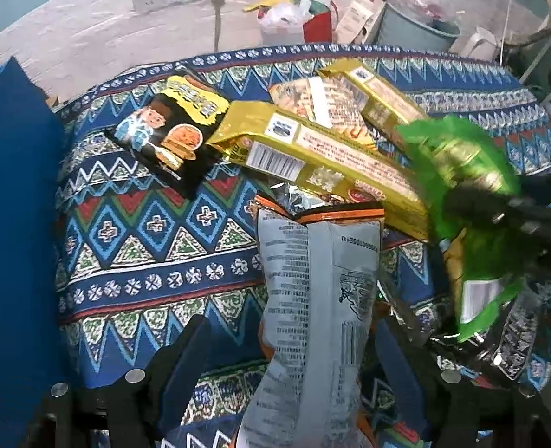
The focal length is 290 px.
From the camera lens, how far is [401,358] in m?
0.079

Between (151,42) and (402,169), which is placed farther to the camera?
(151,42)

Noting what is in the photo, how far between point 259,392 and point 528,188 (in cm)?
18.2

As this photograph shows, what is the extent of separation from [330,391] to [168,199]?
163mm

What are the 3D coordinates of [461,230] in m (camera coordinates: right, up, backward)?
(0.109, -0.002, -0.142)

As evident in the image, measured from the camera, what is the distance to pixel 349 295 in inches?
5.01

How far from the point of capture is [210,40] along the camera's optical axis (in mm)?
713

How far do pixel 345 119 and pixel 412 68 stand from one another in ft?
0.566

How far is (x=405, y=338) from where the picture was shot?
87 millimetres

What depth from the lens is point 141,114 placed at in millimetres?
182

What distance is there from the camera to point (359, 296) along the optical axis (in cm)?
12.9

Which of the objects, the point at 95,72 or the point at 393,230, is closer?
the point at 393,230

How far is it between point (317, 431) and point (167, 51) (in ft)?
3.052

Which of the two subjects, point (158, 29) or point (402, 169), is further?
point (158, 29)

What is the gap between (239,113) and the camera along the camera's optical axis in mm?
171

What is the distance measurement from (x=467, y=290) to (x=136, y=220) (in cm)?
21.8

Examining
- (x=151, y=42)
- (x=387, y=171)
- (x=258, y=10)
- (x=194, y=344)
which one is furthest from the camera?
(x=151, y=42)

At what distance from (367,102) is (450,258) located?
15.3 centimetres

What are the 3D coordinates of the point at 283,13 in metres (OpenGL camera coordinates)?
(0.011, 0.477, -0.516)

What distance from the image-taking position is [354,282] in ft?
0.433

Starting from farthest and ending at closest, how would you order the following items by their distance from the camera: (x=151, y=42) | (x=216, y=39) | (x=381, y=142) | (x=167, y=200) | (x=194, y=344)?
(x=216, y=39) > (x=151, y=42) > (x=381, y=142) > (x=167, y=200) > (x=194, y=344)

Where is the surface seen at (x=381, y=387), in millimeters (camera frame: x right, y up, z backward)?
(67, -104, -151)

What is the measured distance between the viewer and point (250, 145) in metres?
0.162
